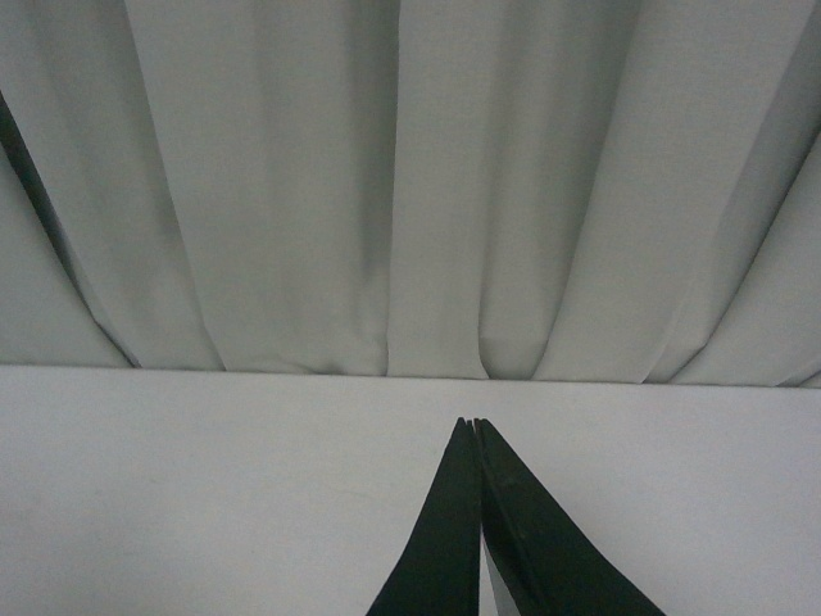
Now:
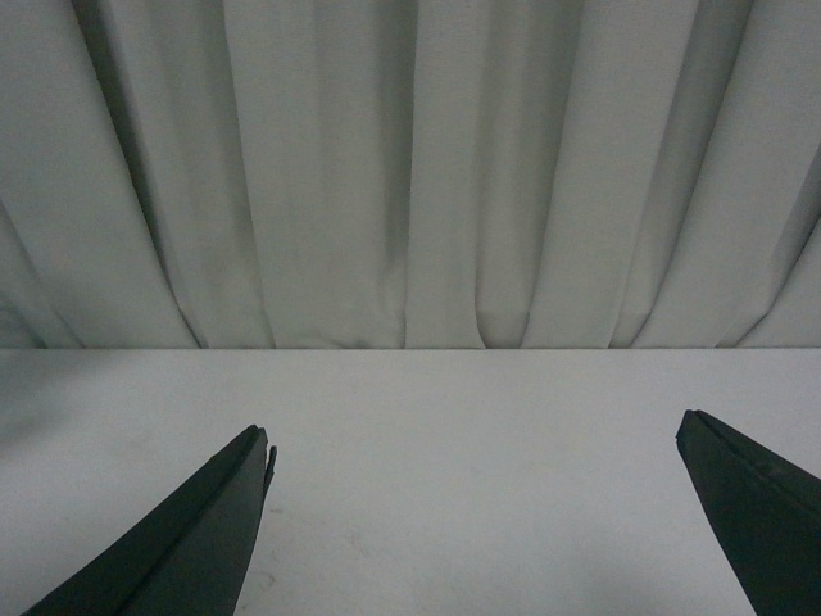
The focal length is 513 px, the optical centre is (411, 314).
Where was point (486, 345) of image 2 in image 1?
[490, 376]
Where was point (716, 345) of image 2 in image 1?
[779, 384]
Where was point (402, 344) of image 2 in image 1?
[383, 371]
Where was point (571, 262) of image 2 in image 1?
[610, 284]
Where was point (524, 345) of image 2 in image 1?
[537, 377]
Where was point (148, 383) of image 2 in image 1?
[55, 417]
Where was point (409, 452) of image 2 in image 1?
[384, 537]
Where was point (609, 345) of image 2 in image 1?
[645, 380]
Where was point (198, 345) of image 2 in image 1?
[129, 365]
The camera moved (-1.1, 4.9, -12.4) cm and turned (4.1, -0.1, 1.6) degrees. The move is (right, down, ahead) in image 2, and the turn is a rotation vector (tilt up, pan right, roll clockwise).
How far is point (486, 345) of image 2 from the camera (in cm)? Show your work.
Match in image 1: (490, 376)
Lens distortion: small
With the camera's turn undone = (490, 376) rotated by (-4.1, 0.1, -1.6) degrees = (494, 411)
Parallax in y = 411 - 345 = 66 px
Pixels from centre = 411 - 314 = 97 px
Depth = (focal length · move down - pixels from centre · move ahead) / parallax = (513 · 4.9 - 97 · (-12.4)) / 66 = (2513.7 - (-1202.8)) / 66 = 3716.5 / 66 = 56.3 cm
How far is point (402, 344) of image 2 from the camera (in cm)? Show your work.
Match in image 1: (383, 371)
Lens distortion: small
With the camera's turn undone = (383, 371) rotated by (-4.1, 0.1, -1.6) degrees = (386, 409)
Parallax in y = 409 - 344 = 65 px
Pixels from centre = 409 - 314 = 95 px
Depth = (focal length · move down - pixels from centre · move ahead) / parallax = (513 · 4.9 - 95 · (-12.4)) / 65 = (2513.7 - (-1178)) / 65 = 3691.7 / 65 = 56.8 cm
